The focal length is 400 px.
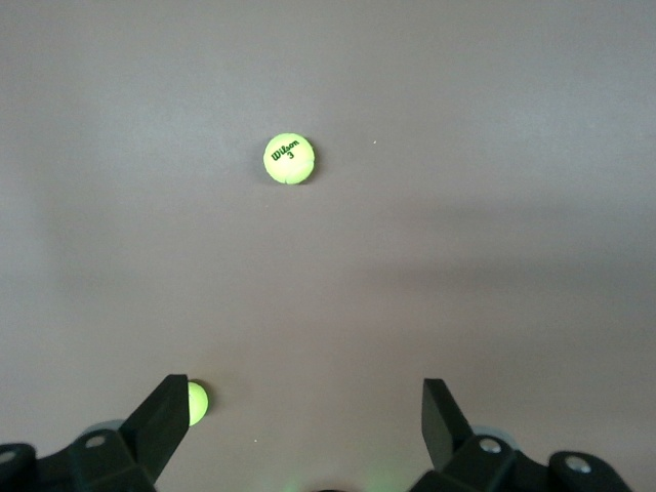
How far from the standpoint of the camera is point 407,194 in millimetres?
587

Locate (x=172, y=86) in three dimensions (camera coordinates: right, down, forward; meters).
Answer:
(-0.227, -0.235, 0.565)

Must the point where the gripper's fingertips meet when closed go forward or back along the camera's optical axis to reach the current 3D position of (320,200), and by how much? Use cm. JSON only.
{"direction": "forward", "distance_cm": 42.9}

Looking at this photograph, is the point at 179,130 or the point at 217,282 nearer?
the point at 179,130

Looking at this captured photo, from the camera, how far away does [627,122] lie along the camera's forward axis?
1.827 ft

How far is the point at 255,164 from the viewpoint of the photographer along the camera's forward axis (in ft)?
1.918

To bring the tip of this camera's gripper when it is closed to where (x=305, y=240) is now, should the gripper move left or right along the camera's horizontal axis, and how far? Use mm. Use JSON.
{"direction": "left", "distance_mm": 28}

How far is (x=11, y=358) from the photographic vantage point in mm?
664

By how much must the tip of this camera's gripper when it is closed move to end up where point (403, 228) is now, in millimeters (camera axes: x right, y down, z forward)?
(119, -96, 434)

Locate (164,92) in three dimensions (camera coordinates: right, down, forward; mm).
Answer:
(-240, -227, 567)

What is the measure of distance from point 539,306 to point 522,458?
0.577 meters

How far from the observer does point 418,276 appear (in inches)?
24.12

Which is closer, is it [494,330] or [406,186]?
[406,186]

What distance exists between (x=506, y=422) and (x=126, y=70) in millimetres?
808

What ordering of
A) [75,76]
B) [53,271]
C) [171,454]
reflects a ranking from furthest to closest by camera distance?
1. [53,271]
2. [75,76]
3. [171,454]

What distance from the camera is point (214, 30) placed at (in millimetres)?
548

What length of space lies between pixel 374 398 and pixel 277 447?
0.193m

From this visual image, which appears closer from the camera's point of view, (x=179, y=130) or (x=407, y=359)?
(x=179, y=130)

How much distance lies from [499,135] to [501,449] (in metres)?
0.548

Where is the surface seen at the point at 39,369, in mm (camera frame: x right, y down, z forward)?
(-494, 202, 667)

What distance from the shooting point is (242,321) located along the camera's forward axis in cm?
63.7

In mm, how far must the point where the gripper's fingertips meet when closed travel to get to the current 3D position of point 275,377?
521

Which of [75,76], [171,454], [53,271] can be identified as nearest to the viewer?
[171,454]

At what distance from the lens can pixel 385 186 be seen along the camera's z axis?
586mm

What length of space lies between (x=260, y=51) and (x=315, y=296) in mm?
365

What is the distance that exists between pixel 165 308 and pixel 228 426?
9.16 inches

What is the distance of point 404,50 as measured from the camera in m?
0.546
